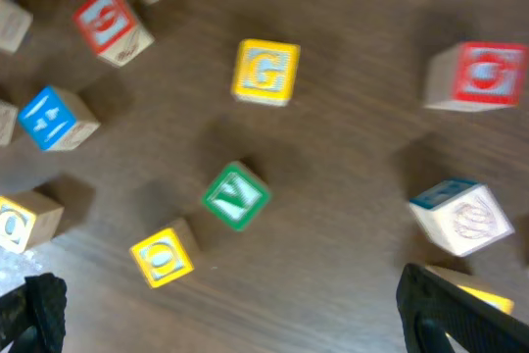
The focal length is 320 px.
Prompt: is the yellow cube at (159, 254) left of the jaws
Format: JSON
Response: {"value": true}

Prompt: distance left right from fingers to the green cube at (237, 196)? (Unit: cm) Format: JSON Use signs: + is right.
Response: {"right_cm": 1.0}

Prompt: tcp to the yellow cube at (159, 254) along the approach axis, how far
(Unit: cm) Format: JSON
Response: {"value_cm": 8.6}

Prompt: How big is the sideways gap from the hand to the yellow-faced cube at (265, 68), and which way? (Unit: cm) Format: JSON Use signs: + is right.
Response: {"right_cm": 2.6}

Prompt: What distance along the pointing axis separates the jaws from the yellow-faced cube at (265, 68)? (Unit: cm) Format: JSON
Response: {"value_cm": 12.1}

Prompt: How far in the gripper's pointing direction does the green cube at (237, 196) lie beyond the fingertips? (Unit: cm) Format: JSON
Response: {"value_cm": 9.4}

